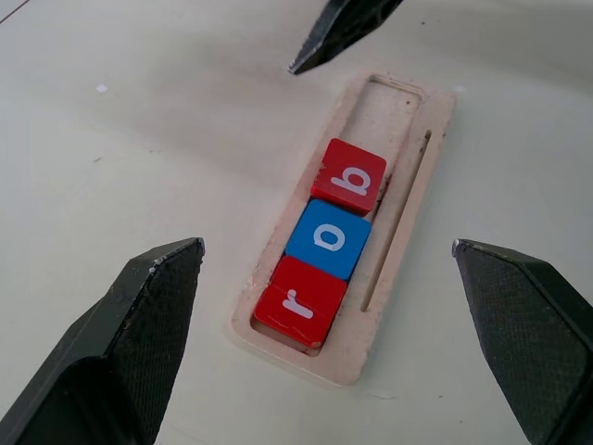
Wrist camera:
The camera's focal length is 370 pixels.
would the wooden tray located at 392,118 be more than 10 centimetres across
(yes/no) no
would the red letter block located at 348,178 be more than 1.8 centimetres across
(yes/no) yes
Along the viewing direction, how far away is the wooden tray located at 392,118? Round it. around 20 centimetres
